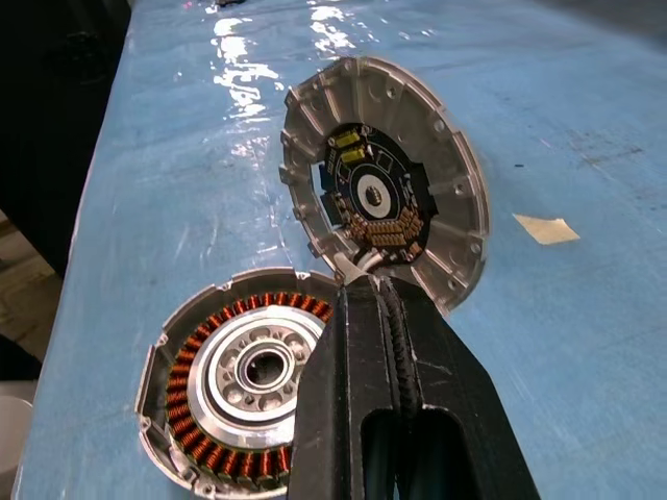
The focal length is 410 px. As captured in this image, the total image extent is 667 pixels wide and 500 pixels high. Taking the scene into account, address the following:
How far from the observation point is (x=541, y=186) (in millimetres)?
275

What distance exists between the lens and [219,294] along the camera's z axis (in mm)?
186

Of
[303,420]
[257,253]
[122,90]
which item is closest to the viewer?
[303,420]

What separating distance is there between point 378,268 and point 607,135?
0.268 metres

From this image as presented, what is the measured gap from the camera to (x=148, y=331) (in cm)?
21.2

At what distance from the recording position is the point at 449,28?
51.9cm

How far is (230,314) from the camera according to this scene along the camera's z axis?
0.182 meters

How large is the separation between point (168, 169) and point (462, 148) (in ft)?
0.890

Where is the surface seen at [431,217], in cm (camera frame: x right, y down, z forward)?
(3.2, -1.1, 12.8)

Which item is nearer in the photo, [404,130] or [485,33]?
[404,130]

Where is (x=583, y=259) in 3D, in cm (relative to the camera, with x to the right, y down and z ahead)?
(13.9, 0.3, 22.6)

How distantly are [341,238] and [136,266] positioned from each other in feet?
0.475

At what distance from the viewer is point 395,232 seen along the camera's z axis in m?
0.146

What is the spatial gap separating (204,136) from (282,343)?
24.7cm

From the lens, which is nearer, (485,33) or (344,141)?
(344,141)

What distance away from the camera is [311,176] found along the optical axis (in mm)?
163

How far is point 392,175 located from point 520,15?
0.547 meters

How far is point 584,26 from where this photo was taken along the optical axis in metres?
0.491

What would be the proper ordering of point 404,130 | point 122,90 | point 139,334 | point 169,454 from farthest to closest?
point 122,90 → point 139,334 → point 169,454 → point 404,130

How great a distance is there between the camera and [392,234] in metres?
0.146

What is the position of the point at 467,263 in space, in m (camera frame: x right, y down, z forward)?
(0.040, 0.003, 0.119)

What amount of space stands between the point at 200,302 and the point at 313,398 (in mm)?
130

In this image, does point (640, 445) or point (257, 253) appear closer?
point (640, 445)
